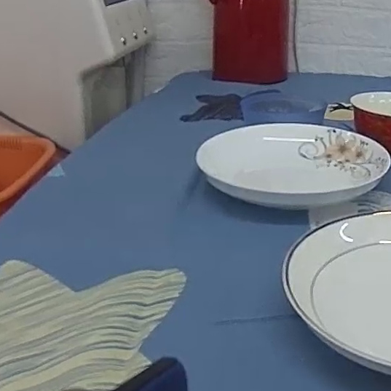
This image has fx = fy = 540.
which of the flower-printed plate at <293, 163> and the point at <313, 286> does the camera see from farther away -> The flower-printed plate at <293, 163>
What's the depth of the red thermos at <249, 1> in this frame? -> Roughly 88.8cm
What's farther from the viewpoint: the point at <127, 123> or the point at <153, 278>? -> The point at <127, 123>
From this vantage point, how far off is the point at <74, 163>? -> Roughly 60.1cm
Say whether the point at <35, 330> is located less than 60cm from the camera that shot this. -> Yes
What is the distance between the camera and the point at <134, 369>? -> Roughly 28.7cm
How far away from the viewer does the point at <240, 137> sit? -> Roughly 56.4cm
